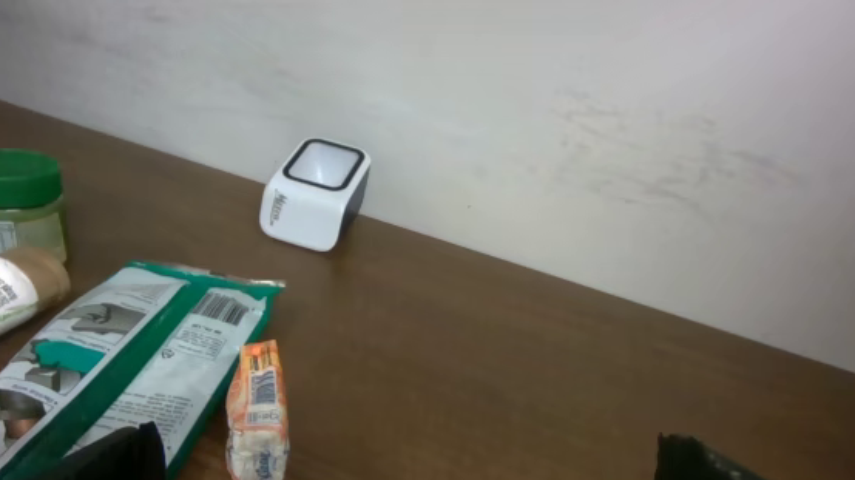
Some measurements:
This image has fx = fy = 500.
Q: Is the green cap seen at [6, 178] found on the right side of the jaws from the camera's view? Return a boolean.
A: False
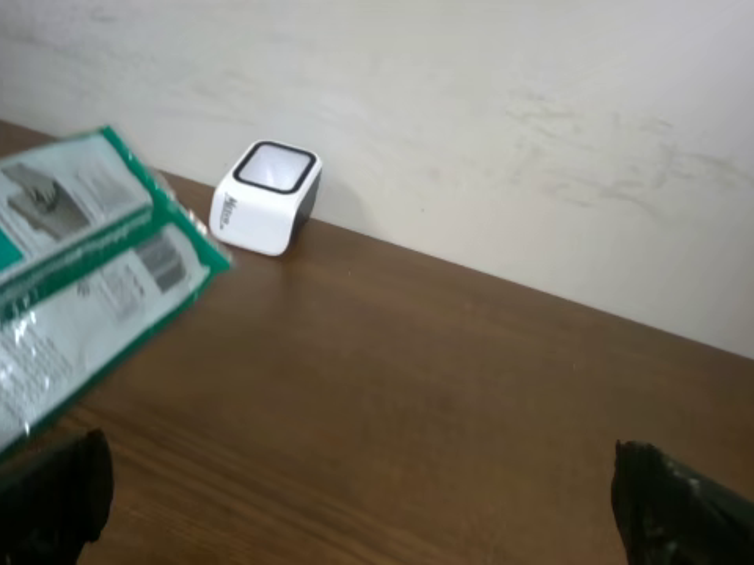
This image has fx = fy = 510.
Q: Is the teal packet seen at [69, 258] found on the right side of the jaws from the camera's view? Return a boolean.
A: False
